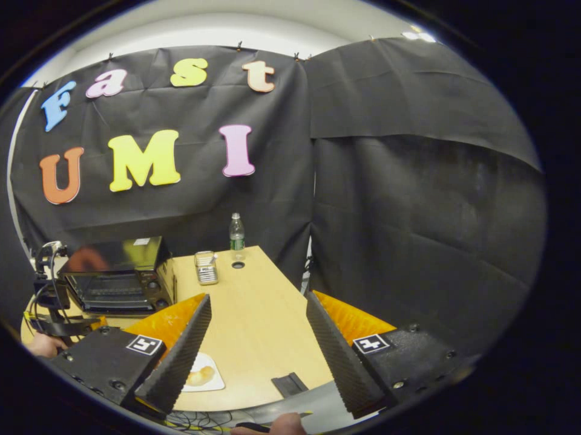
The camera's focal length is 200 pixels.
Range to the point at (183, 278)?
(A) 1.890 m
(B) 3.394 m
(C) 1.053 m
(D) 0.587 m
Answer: D
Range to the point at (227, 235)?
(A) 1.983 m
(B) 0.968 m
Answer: B
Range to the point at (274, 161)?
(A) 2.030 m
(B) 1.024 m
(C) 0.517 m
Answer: B
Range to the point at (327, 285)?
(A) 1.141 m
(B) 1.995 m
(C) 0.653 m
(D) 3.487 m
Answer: A
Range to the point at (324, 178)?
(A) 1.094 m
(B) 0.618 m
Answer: A
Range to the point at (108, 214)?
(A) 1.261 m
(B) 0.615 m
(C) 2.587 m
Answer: B
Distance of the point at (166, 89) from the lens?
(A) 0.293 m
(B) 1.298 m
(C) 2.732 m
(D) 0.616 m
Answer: D
